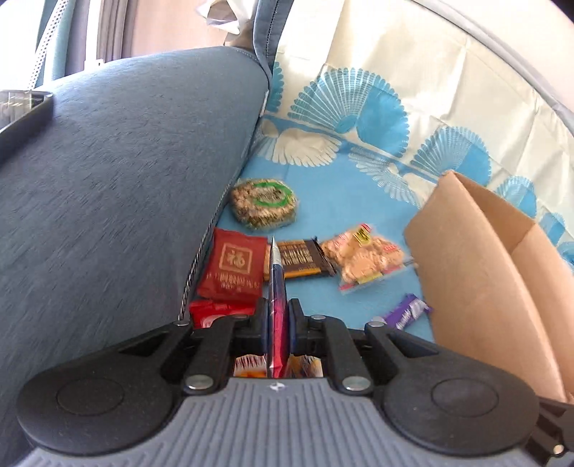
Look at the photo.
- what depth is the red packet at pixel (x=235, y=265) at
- 240 mm
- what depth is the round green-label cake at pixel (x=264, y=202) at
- 318 mm
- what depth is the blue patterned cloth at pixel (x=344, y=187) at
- 442 mm
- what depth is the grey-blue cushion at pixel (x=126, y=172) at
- 105 mm
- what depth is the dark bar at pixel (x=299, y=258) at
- 276 mm
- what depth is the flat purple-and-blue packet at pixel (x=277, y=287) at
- 136 mm
